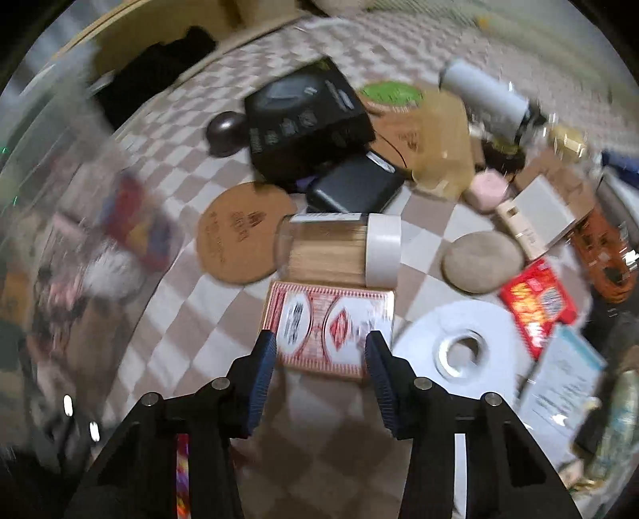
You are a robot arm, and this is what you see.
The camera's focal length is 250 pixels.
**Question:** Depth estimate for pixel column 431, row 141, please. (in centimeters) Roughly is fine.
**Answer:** That's 18cm.

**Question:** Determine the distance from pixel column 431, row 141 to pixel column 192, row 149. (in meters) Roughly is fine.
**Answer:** They're about 0.29m apart.

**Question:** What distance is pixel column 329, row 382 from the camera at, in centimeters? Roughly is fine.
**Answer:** Around 15cm.

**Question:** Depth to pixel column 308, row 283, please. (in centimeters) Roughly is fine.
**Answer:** Maybe 17cm.

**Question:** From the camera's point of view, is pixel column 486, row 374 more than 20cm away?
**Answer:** No

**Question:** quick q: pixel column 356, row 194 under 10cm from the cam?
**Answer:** No

